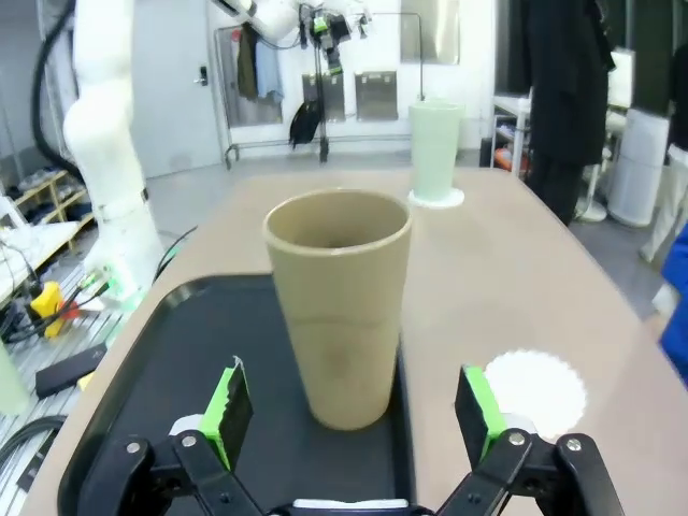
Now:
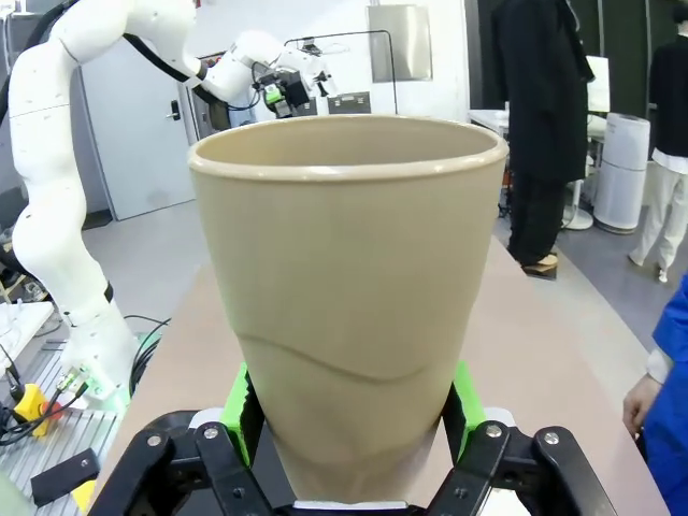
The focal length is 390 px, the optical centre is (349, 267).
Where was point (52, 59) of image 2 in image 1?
out of view
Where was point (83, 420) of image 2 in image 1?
[98, 321]
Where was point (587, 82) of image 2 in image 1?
[608, 70]
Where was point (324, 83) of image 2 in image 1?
[364, 26]
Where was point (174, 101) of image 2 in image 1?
[203, 67]
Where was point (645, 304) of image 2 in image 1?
[653, 294]
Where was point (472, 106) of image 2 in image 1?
[496, 92]
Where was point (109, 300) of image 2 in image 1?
[144, 200]
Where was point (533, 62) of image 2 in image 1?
[558, 48]
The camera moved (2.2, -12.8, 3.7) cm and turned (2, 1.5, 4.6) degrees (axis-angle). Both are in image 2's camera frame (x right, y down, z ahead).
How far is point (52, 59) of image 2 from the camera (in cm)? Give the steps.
Same point in image 1: out of view, so can't triangulate
Depth by eye ≈ 39.0 cm
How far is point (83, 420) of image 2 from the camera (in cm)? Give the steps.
Same point in image 1: (98, 321)
Lens distortion: too large to triangulate
Depth by eye ≈ 57.5 cm
